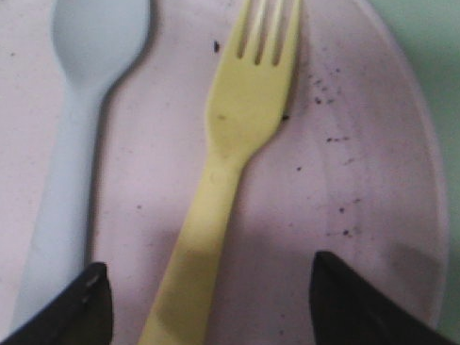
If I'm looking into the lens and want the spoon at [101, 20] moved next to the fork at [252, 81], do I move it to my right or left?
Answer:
Left
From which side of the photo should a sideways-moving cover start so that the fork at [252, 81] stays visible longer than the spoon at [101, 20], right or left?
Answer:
Left
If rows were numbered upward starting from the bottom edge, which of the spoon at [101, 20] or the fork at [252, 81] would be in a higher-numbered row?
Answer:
The spoon
